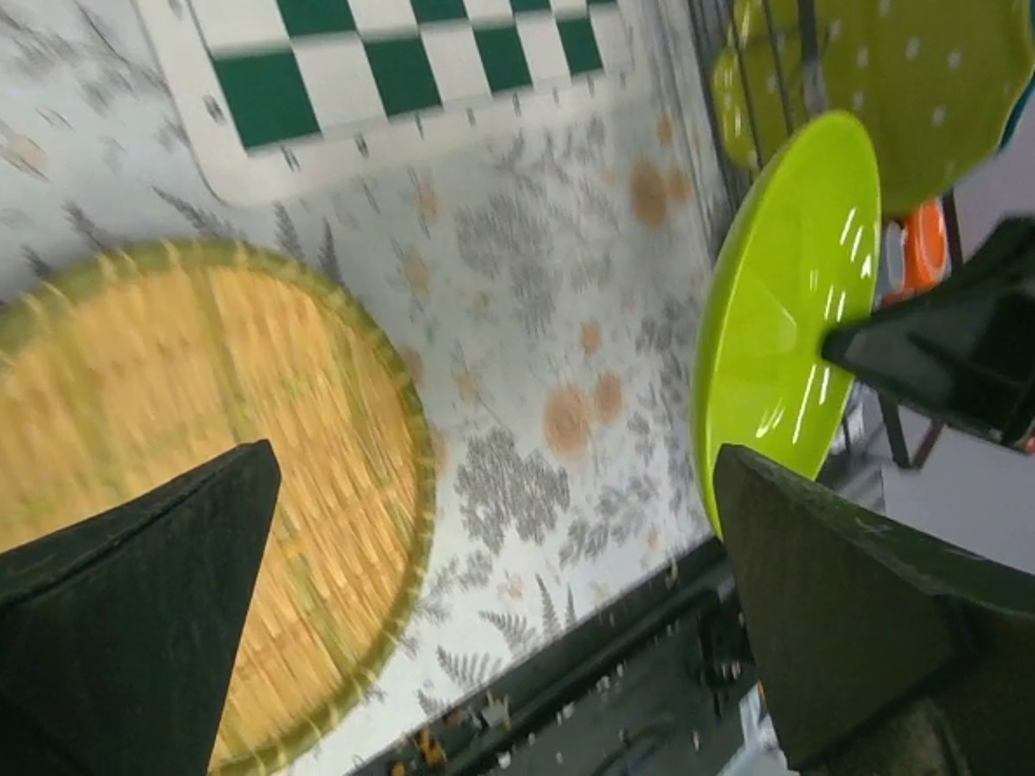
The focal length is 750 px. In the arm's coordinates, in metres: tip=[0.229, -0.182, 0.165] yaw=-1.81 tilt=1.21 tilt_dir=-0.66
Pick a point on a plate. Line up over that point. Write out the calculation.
Plate: pixel (793, 286)
Going straight down, the gripper lands at: (167, 465)
Gap right in the picture ≈ 0.174 m
Gap up in the picture ≈ 0.070 m
Picture right, in the arm's axes = (cos(yaw), sin(yaw)) = (cos(-1.81), sin(-1.81)) = (-0.237, -0.972)
Picture up, in the arm's axes = (-sin(yaw), cos(yaw)) = (0.972, -0.237)
Move = gap right × picture right + gap up × picture up = 0.174 × (-0.237, -0.972) + 0.070 × (0.972, -0.237) = (0.027, -0.186) m
Goal = tip + move = (0.229, -0.182) + (0.027, -0.186) = (0.256, -0.368) m
Distance to move = √(0.027² + (-0.186)²) = 0.188 m
Already lined up (within 0.02 m)? 0.188 ≥ 0.02, so no
